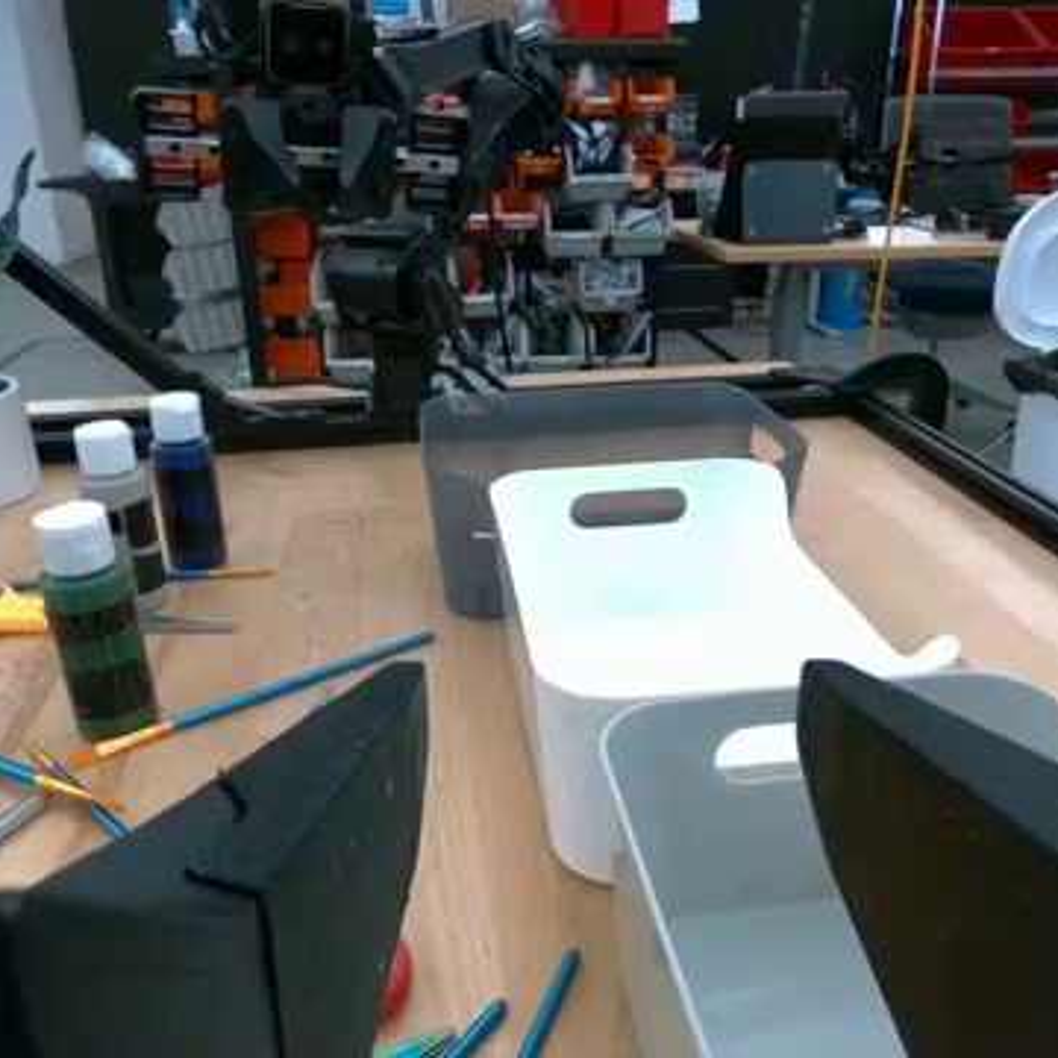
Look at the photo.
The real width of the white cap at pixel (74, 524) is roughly 2.7 cm.
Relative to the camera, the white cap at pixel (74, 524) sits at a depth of 36.4 cm.
